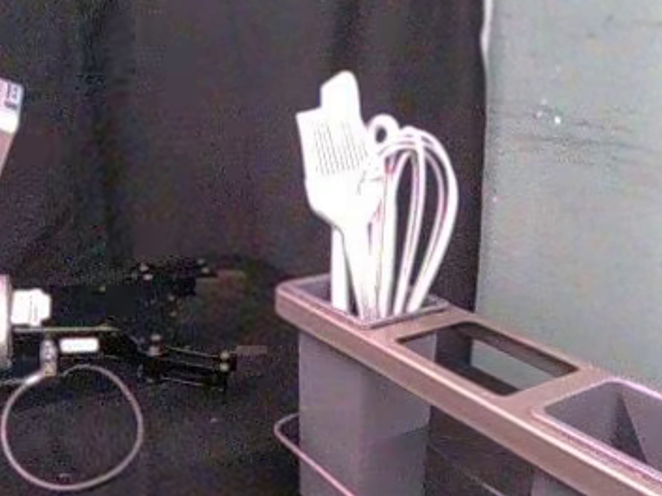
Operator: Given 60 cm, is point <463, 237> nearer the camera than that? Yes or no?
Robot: No.
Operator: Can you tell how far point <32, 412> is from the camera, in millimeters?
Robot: 553
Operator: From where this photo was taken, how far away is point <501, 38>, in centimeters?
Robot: 95.3
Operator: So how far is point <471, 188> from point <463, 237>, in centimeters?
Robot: 6.6
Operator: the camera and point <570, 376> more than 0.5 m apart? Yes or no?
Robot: No.
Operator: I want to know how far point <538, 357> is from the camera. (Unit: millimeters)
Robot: 306
